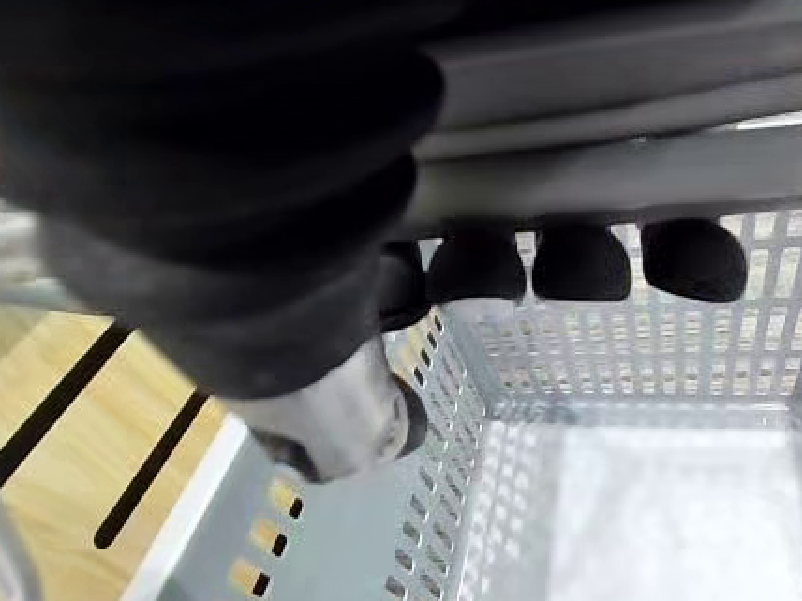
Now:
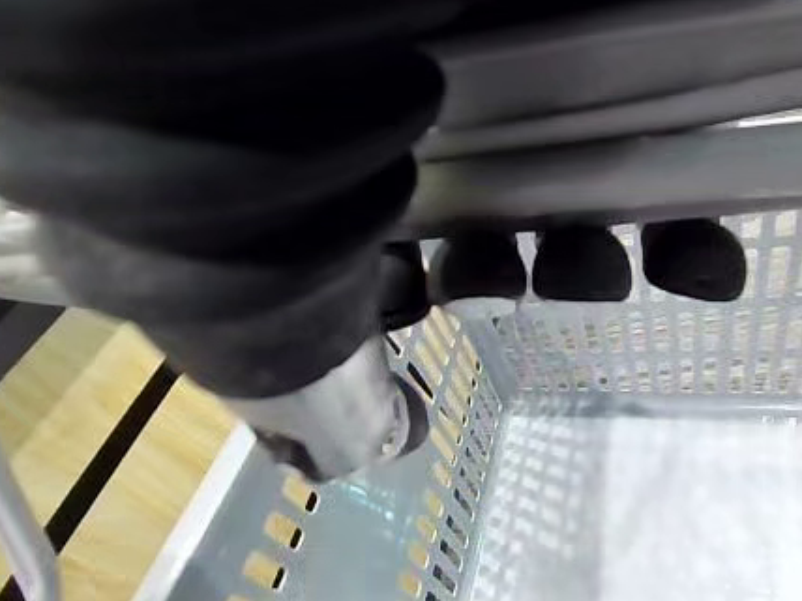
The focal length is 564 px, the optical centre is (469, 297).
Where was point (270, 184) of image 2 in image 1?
on the gripper
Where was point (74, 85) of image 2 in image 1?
on the gripper
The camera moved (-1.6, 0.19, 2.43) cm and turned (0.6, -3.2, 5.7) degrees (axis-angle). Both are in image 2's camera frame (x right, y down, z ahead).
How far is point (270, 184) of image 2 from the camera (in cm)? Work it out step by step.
In image 1: it moves with the camera, so can't triangulate
Depth by eye: about 5.1 cm
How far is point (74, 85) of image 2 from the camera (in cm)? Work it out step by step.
In image 1: it moves with the camera, so can't triangulate
Depth by eye: about 4.4 cm
